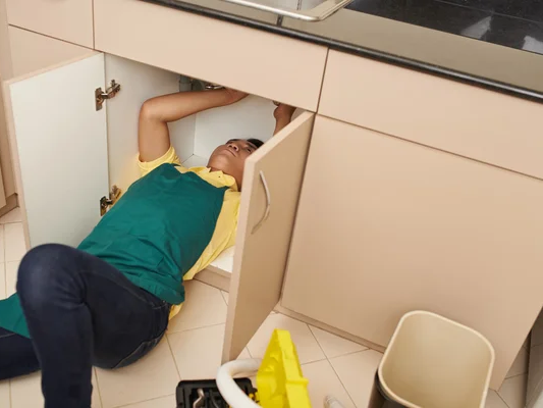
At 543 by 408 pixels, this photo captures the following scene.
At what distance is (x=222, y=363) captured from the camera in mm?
1256

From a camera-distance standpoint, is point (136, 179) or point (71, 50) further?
point (136, 179)

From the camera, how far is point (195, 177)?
1.52m

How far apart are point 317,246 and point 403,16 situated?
609mm

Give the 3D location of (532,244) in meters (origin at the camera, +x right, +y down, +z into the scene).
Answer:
(0.57, 0.09, 1.20)

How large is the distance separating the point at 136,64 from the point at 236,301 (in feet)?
2.61

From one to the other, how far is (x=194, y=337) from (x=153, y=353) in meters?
0.12

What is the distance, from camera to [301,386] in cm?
103

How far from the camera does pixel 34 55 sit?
4.83ft

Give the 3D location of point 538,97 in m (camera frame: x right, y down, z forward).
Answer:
(0.50, -0.20, 1.03)

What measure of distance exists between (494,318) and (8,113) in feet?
3.99

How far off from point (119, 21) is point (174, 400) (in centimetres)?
94

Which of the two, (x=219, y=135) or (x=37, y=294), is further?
(x=219, y=135)

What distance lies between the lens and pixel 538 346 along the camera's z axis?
4.95ft

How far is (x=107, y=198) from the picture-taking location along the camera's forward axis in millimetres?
1666

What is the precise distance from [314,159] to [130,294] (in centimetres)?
52

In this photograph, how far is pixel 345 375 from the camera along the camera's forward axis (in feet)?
4.91

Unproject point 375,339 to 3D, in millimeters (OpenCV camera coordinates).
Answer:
(285, 370, 1503)

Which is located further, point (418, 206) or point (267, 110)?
point (267, 110)

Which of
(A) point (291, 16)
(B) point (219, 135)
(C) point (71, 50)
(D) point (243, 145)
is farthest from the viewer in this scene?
(B) point (219, 135)

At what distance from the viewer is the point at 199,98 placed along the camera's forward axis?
5.25ft

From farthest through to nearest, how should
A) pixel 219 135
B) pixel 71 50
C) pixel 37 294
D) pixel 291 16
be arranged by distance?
pixel 219 135 > pixel 71 50 > pixel 291 16 > pixel 37 294

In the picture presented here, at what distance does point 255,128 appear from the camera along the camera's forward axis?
1985mm
